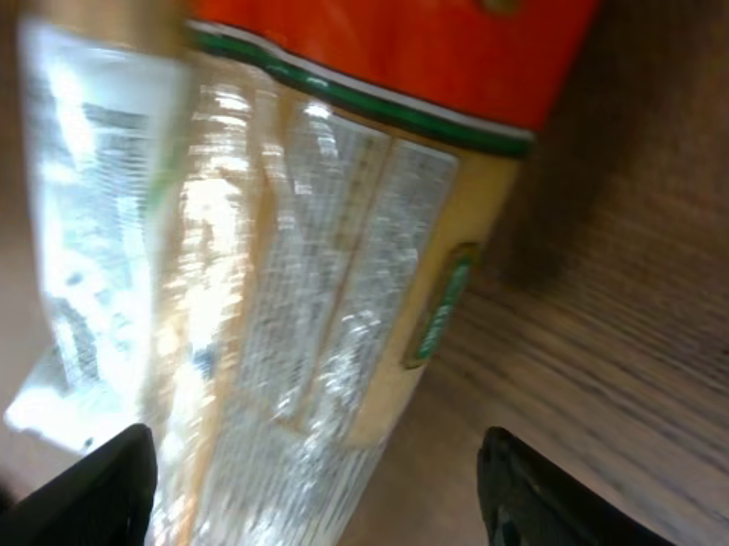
[INFO] real distance point 503,166 to point 248,408: 8.1 cm
[INFO] real distance point 608,481 to point 591,428: 1.3 cm
[INFO] point 720,301–point 541,150 distance: 4.5 cm
[INFO] measured depth of point 503,166: 9.4 cm
[INFO] point 708,358 z-depth: 10.6 cm
[INFO] camera range to point 541,150: 11.1 cm
